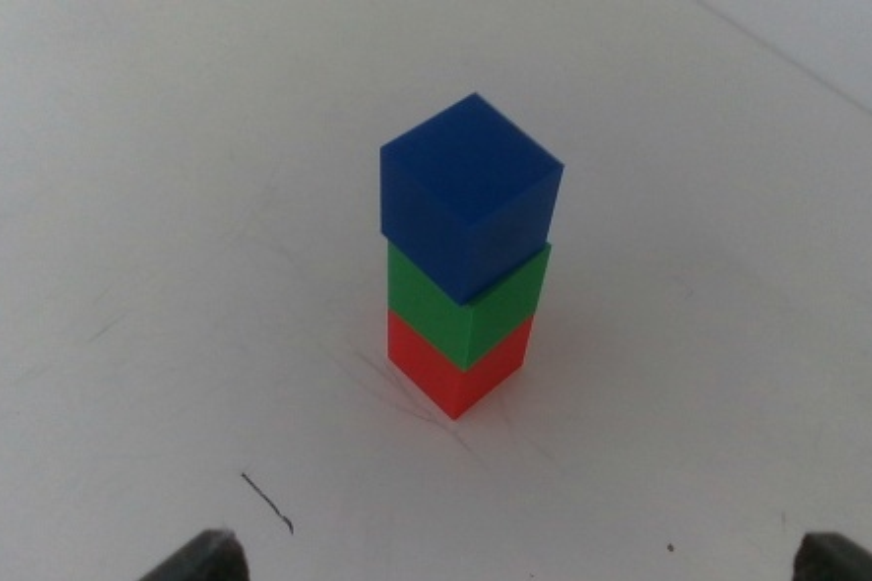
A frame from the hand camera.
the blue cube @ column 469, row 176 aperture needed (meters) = 0.070
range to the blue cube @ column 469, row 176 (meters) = 0.324
